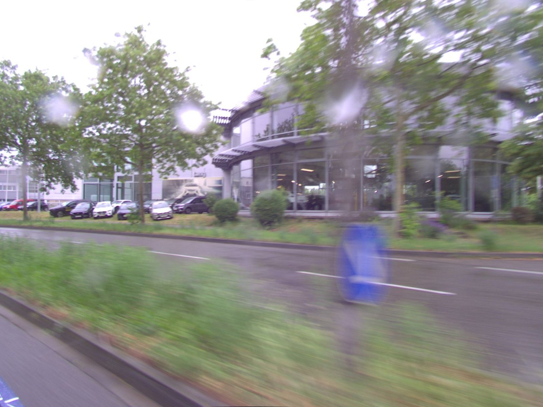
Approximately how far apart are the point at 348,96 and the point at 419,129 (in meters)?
12.9

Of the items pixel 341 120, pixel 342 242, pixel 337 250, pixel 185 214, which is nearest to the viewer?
pixel 341 120

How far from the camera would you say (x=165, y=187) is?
134 ft

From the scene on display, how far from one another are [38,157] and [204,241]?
71.9ft

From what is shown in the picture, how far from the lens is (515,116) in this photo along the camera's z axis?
12673mm

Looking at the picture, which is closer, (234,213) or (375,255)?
(375,255)

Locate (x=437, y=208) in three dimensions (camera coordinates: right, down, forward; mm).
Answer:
(10517, 312, 22203)

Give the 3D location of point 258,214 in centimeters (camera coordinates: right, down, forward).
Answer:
(-81, 61, 2014)

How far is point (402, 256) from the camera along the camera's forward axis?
10062mm

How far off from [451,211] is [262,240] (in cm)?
1193

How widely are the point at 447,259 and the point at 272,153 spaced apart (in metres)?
17.8

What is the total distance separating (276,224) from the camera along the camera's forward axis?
20.4 m

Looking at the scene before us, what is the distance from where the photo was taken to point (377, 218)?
19.3 metres

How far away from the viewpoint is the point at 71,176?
29.6m

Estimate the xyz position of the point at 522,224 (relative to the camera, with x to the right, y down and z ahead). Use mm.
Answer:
(14023, 1120, 19828)

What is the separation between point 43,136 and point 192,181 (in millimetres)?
16098

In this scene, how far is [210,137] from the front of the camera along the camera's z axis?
19.0 meters

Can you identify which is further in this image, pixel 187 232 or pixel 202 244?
pixel 187 232

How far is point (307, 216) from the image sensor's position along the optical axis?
77.9 feet

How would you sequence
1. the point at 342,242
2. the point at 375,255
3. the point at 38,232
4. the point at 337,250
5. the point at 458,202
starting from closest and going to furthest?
1. the point at 375,255
2. the point at 337,250
3. the point at 342,242
4. the point at 458,202
5. the point at 38,232

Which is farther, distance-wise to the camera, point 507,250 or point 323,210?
point 323,210

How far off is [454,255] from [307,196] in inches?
679

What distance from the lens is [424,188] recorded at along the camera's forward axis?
4925 cm
